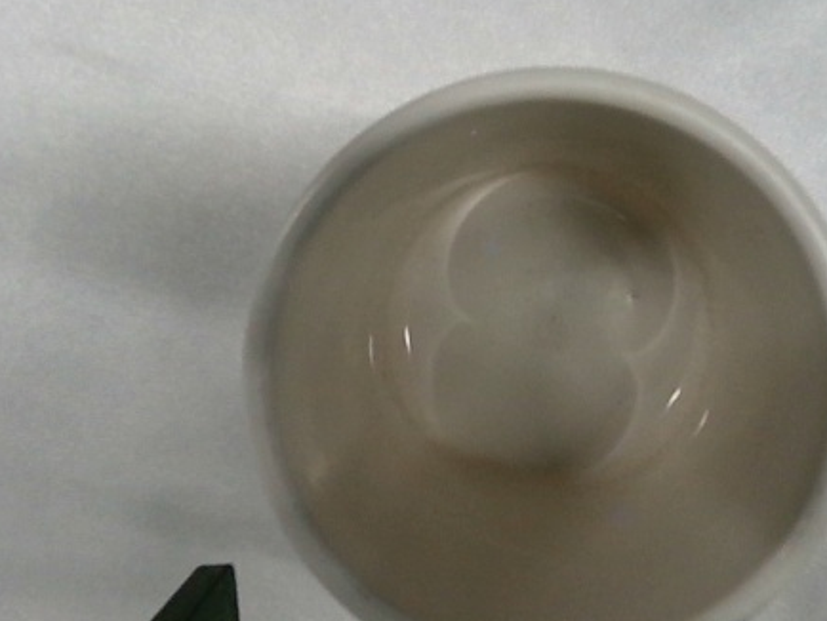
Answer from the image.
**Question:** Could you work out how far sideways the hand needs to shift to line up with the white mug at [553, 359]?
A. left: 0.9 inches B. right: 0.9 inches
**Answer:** B.

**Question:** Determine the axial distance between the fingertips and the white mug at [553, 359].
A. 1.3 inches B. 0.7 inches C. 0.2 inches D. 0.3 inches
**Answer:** A.

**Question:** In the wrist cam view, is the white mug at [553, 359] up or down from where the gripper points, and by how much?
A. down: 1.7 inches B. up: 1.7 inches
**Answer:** B.

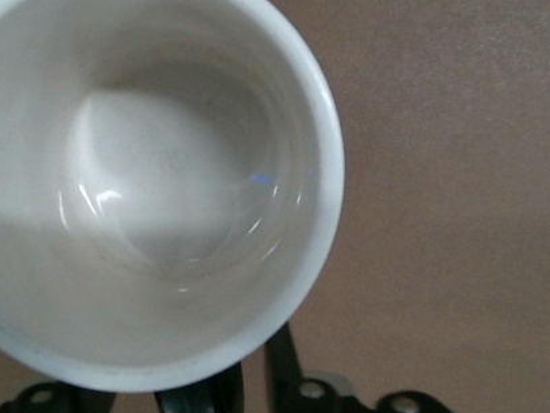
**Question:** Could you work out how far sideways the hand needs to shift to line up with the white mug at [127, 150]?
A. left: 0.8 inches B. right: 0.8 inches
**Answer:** A.

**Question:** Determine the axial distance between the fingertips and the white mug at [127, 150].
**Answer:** 0.7 inches

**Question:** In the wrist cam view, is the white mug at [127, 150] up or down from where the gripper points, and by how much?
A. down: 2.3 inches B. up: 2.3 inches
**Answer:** B.

